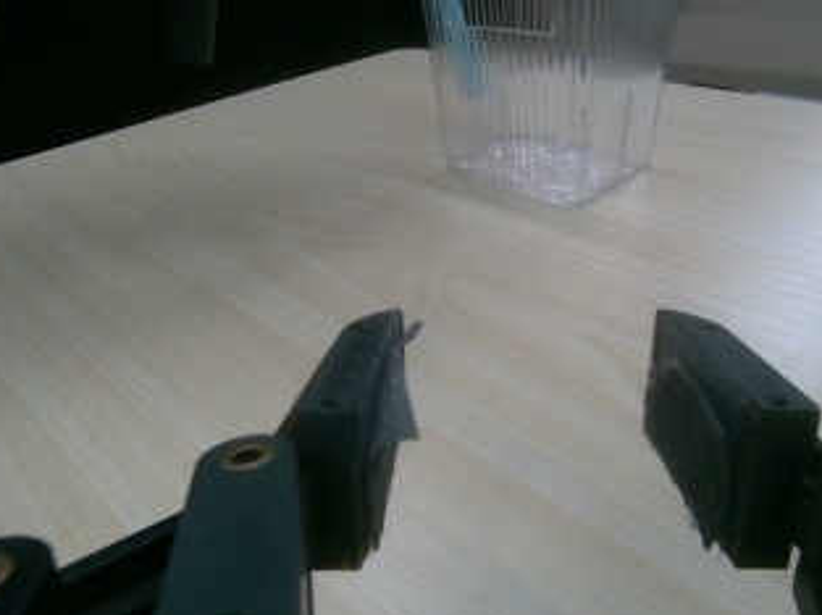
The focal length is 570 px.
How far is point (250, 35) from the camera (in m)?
0.712
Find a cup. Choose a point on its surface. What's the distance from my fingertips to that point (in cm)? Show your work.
Where the fingertips would meet: at (522, 348), depth ≈ 11.2 cm
Cup: at (552, 93), depth ≈ 27.8 cm
Ahead = object depth − fingertip depth = 27.8 − 11.2 = 16.6 cm
Right of the fingertips ≈ 2.8 cm
Down from the fingertips ≈ -11.5 cm
Straight-line distance = √(ahead² + right² + down²) = √(16.6² + 2.8² + (-11.5)²) = 20.4 cm
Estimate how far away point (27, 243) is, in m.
0.310
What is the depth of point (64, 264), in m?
0.289
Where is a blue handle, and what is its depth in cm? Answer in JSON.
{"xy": [453, 40], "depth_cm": 29.8}
